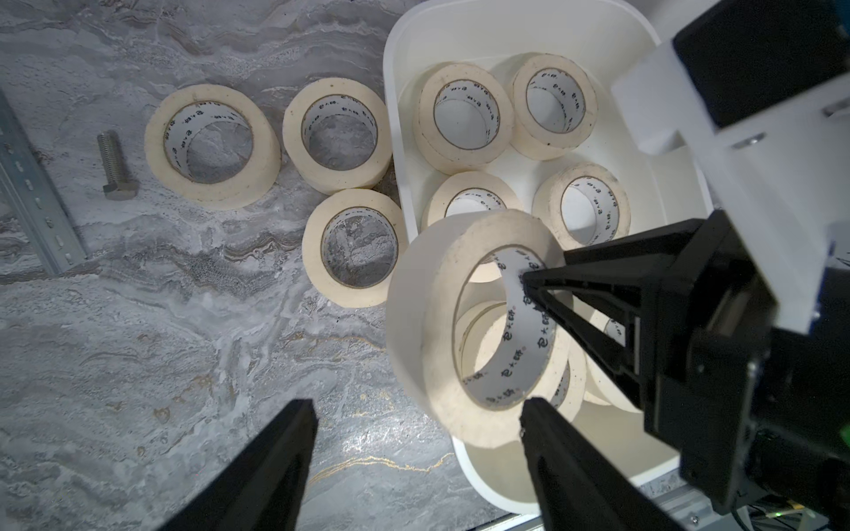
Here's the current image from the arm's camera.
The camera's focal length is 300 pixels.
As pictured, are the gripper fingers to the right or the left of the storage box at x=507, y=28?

left

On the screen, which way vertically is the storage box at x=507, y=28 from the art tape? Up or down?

up

